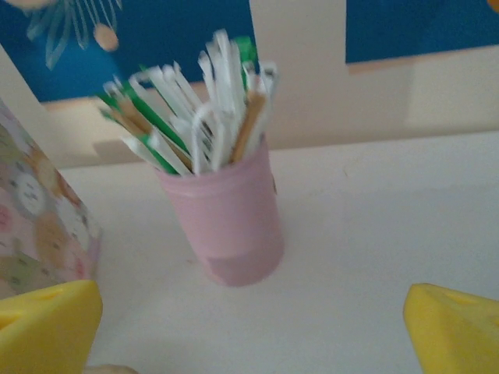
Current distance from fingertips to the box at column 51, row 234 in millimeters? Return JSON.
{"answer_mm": 304}
